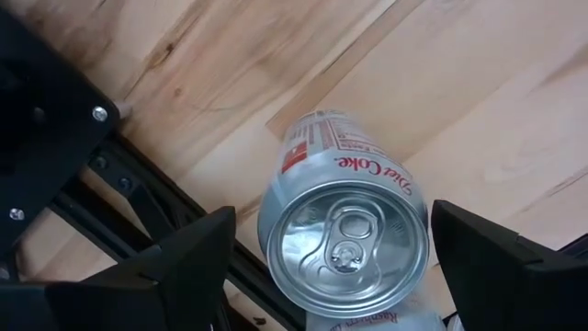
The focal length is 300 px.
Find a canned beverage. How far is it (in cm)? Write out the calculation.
Location: (342, 222)
Opposite edges: (277, 170), (410, 291)
Size in the image = sqrt((410 - 277)^2 + (291 - 170)^2) = 180 px
Actual size ≈ 6.5 cm
Depth = focal length * actual size / size in the image = 300 * 6.5 / 180 = 10.8 cm
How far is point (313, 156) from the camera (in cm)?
11.0
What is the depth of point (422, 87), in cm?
19.9
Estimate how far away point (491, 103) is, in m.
0.202
